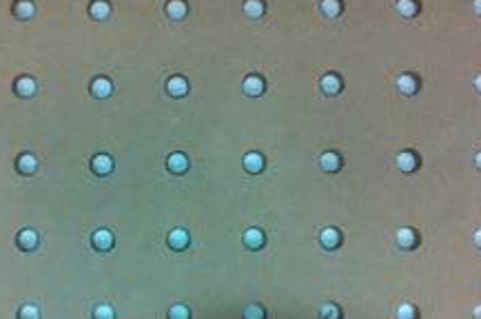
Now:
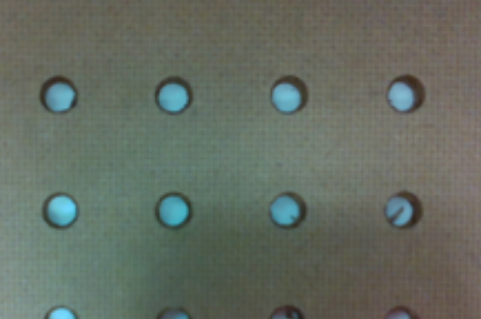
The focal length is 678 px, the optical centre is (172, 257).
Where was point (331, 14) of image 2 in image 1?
[281, 186]
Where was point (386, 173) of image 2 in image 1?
[320, 290]
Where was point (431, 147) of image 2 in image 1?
[349, 272]
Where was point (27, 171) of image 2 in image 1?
[82, 290]
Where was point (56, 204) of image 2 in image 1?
[100, 310]
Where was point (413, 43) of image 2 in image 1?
[335, 205]
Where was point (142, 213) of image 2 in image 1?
[158, 317]
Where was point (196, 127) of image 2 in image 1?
[193, 260]
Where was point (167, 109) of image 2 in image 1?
[174, 248]
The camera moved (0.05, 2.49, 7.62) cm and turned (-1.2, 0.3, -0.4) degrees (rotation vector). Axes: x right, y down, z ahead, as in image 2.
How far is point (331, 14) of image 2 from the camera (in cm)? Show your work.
In image 1: (281, 186)
Lens distortion: small
Corrected for the turn = (281, 186) rotated by (1.2, -0.3, 0.4) degrees = (278, 172)
Parallax in y = 172 - 14 = 158 px
Pixels from centre = 172 - 257 = -85 px
Depth = (focal length * move down - pixels from centre * move ahead) / parallax = (678 * 2.49 - (-85) * 7.62) / 158 = (1688.22 - (-647.7)) / 158 = 2335.92 / 158 = 14.8 cm
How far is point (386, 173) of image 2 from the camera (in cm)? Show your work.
In image 1: (320, 290)
Lens distortion: small
Corrected for the turn = (320, 290) rotated by (1.2, -0.3, 0.4) degrees = (316, 277)
Parallax in y = 277 - 173 = 104 px
Pixels from centre = 277 - 257 = 20 px
Depth = (focal length * move down - pixels from centre * move ahead) / parallax = (678 * 2.49 - 20 * 7.62) / 104 = (1688.22 - 152.4) / 104 = 1535.82 / 104 = 14.8 cm
